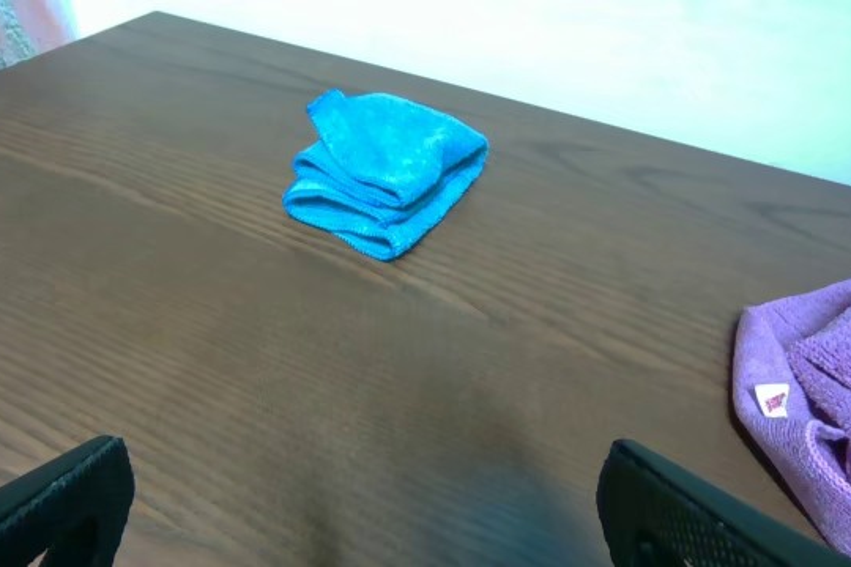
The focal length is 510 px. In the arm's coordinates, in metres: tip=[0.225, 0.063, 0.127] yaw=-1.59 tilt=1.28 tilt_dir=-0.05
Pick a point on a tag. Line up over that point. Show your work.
Tag: at (772, 392)
Spot straight below the gripper: below the picture
Gap right in the picture ≈ 0.250 m
Gap up in the picture ≈ 0.124 m
Picture right, in the arm's axes = (cos(yaw), sin(yaw)) = (cos(-1.59), sin(-1.59)) = (-0.019, -1.000)
Picture up, in the arm's axes = (-sin(yaw), cos(yaw)) = (1.000, -0.019)
Move = gap right × picture right + gap up × picture up = 0.250 × (-0.019, -1.000) + 0.124 × (1.000, -0.019) = (0.119, -0.252) m
Goal = tip + move = (0.225, 0.063) + (0.119, -0.252) = (0.344, -0.189) m
Length of the move = √(0.119² + (-0.252)²) = 0.279 m
Lined up to begin with (within 0.02 m)? 0.279 ≥ 0.02, so no
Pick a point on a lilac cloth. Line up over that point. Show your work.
Lilac cloth: at (801, 331)
Spot straight below the gripper: below the picture
Gap right in the picture ≈ 0.305 m
Gap up in the picture ≈ 0.178 m
Picture right, in the arm's axes = (cos(yaw), sin(yaw)) = (cos(-1.59), sin(-1.59)) = (-0.019, -1.000)
Picture up, in the arm's axes = (-sin(yaw), cos(yaw)) = (1.000, -0.019)
Move = gap right × picture right + gap up × picture up = 0.305 × (-0.019, -1.000) + 0.178 × (1.000, -0.019) = (0.172, -0.308) m
Goal = tip + move = (0.225, 0.063) + (0.172, -0.308) = (0.397, -0.245) m
Length of the move = √(0.172² + (-0.308)²) = 0.353 m
Lined up to begin with (within 0.02 m)? 0.353 ≥ 0.02, so no
